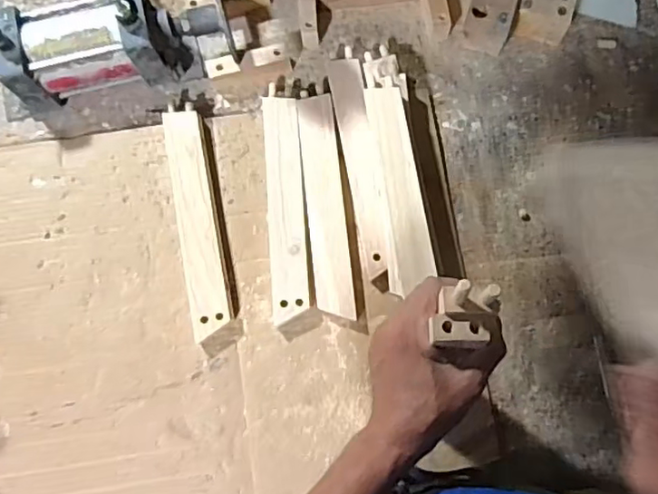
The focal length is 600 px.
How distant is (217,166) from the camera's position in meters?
0.77

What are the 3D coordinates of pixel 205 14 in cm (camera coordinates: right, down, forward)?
(-15.4, -29.0, 75.0)

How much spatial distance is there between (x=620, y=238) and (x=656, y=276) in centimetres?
6.2

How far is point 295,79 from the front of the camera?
0.80 meters

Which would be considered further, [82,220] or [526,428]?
[82,220]

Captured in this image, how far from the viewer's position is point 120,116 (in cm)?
79.5

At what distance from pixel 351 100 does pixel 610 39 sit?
373 mm

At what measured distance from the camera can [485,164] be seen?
0.77m

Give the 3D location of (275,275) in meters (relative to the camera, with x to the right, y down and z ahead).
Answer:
(-0.063, 0.033, 0.718)

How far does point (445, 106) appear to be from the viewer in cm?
78.3

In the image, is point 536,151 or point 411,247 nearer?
point 411,247

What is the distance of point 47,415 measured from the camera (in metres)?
0.70

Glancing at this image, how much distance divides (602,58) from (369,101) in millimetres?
340

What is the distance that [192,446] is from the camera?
69.5cm

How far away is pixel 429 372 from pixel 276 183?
0.37 m

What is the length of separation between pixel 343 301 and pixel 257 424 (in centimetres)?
17.3

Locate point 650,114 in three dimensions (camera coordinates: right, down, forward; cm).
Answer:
(43.0, -17.7, 77.4)

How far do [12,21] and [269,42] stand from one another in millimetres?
308

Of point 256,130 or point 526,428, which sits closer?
point 526,428

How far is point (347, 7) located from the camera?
0.81 meters

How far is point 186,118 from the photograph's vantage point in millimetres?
758
